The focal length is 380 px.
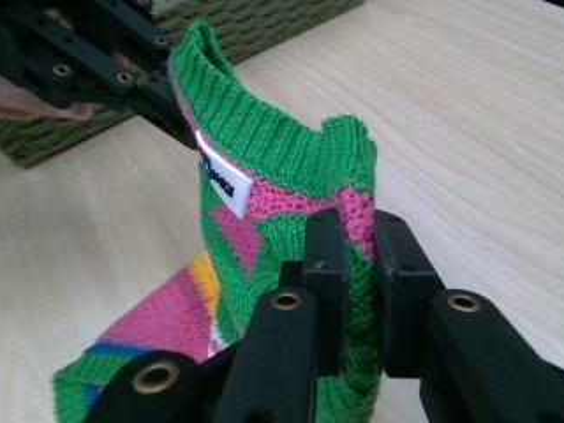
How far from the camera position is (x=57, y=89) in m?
0.156

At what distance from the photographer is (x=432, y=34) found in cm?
35.6

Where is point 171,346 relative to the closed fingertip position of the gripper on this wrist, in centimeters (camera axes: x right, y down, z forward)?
(-7.7, 6.6, 9.9)

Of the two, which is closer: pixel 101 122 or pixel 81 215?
pixel 81 215

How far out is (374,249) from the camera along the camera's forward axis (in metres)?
0.091

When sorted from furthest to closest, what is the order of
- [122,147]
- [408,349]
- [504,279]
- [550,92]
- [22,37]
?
[122,147] > [550,92] > [504,279] > [22,37] > [408,349]

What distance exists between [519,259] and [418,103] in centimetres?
15.1

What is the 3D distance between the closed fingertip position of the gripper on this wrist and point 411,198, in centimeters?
16.1

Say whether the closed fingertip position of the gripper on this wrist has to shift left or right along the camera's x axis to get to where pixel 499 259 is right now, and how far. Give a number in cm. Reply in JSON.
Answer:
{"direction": "right", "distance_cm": 11.2}

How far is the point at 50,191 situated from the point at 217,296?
7.90 inches

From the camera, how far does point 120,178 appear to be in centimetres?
32.2

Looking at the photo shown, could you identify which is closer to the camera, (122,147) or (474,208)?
(474,208)

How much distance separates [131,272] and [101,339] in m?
0.052

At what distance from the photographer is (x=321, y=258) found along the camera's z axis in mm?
78

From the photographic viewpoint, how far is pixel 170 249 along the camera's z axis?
10.67 inches

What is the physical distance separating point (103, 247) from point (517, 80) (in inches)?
13.74

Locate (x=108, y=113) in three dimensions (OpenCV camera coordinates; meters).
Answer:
(-0.153, -0.087, 0.351)

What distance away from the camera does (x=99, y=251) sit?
28.3 cm

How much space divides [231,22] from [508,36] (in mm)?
255

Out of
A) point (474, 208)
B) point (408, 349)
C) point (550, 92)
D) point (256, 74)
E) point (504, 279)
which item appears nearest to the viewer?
point (408, 349)

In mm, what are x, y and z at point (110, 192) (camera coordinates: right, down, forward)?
(-135, -15, 314)

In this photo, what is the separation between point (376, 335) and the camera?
0.281 ft

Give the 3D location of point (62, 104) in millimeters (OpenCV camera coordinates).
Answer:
(-90, -44, 164)

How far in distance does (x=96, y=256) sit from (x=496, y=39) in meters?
0.381

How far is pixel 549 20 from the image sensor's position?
1.106ft

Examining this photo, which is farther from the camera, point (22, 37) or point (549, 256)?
point (549, 256)

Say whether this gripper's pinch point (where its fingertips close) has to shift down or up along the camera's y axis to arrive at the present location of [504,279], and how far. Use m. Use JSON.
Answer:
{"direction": "down", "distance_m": 0.033}
